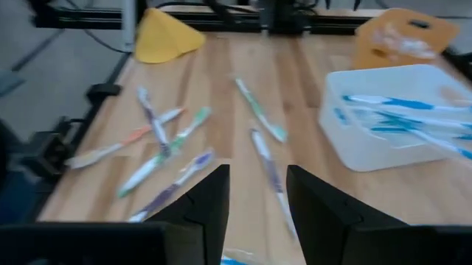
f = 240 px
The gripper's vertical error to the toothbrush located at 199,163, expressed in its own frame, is 10 cm down.
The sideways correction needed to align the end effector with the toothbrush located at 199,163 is 6 cm to the left.
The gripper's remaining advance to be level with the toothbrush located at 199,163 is 21 cm.
